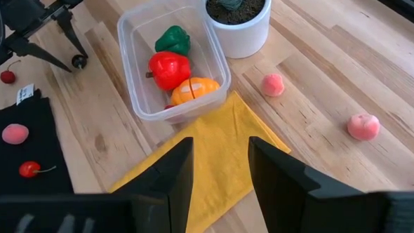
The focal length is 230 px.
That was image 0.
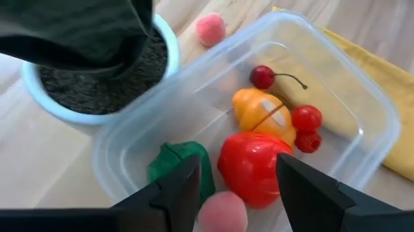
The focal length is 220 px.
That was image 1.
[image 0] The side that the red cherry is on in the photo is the left.
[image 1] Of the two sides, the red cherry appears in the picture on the right.
